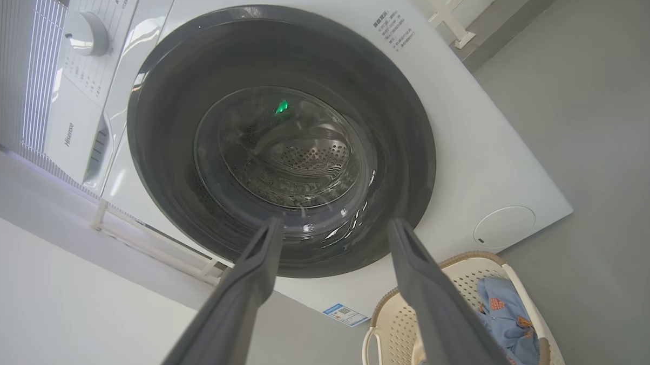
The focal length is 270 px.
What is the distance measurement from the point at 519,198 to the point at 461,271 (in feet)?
0.51

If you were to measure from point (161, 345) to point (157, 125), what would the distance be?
5.417 feet

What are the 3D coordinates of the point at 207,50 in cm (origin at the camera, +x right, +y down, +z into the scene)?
(-13.8, -15.5, 30.6)

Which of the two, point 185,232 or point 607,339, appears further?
point 185,232

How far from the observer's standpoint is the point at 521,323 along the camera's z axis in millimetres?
345

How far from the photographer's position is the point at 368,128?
14.24 inches

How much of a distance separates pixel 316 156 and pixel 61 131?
1.369 ft

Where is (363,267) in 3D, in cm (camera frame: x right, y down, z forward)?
(7.4, 16.6, 51.1)

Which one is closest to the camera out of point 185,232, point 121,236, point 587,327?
point 587,327

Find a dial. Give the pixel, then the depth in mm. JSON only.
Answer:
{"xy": [86, 33], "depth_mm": 319}

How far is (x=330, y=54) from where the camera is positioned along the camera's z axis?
297 millimetres

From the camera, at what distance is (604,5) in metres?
0.66

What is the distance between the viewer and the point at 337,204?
1.647ft

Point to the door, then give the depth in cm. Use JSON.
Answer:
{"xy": [162, 149], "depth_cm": 40.2}

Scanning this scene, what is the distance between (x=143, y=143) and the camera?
1.273 ft

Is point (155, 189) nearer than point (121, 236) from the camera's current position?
Yes

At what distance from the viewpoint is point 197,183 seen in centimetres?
45.6

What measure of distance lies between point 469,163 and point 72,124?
2.040ft

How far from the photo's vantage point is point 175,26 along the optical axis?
31.8cm
